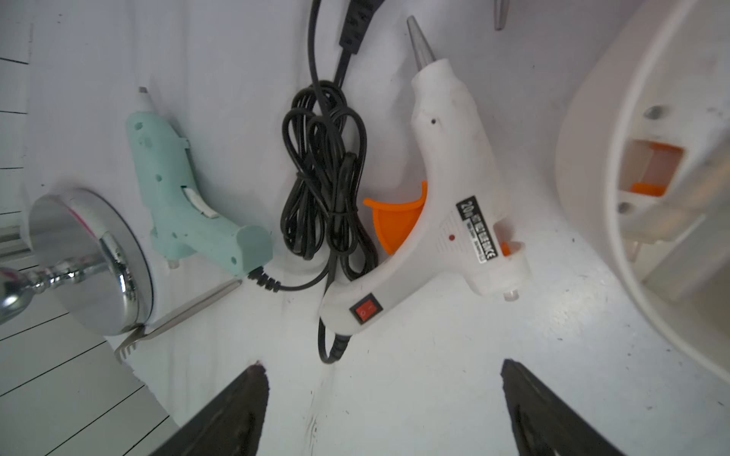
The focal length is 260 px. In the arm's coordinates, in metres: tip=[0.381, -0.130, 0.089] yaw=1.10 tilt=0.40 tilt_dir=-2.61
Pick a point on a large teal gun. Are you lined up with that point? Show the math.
Large teal gun: at (191, 228)
Going straight down, the gripper lands at: (412, 286)
Error right in the image ≈ -0.143 m
Error up in the image ≈ 0.030 m
Image right, in the arm's axes = (cos(yaw), sin(yaw)) = (cos(1.10), sin(1.10)) = (0.454, 0.891)
Image up, in the arm's axes = (-sin(yaw), cos(yaw)) = (-0.891, 0.454)
Move = error right × image right + error up × image up = -0.143 × (0.454, 0.891) + 0.030 × (-0.891, 0.454) = (-0.092, -0.114) m
Goal = tip + move = (0.381, -0.130) + (-0.092, -0.114) = (0.289, -0.244) m
Distance to move = √((-0.092)² + (-0.114)²) = 0.146 m
Lined up (within 0.02 m)? 0.146 ≥ 0.02, so no
